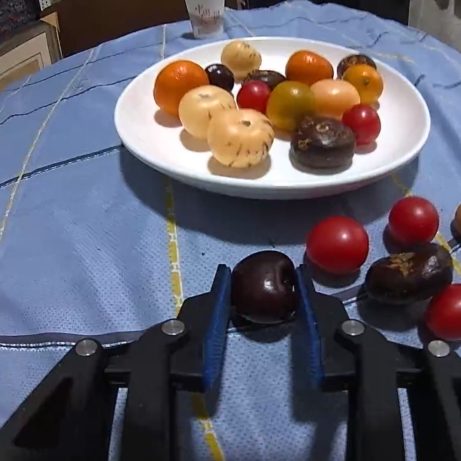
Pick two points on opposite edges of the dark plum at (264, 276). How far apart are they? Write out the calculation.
Actual size ≈ 3.2 cm
Endpoints: (264, 250), (264, 324)
Apparent size = 324 - 250 = 74 px
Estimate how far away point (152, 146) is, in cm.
19.1
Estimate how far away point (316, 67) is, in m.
0.229
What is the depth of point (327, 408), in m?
0.097
